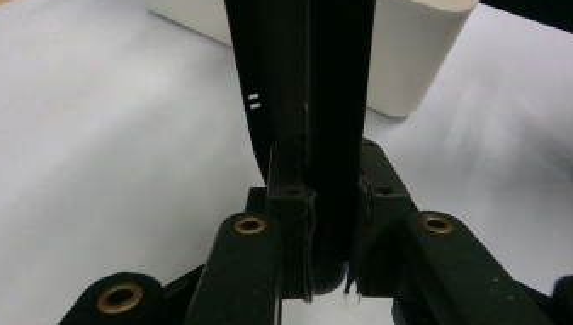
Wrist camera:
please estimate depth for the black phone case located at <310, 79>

7.3 cm

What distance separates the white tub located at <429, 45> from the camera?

22.1 cm

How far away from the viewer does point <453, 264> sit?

6.1 cm

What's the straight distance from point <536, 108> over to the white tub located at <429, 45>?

14.6 cm

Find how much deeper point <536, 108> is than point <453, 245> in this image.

23.5 cm

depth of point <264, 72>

14.0 cm

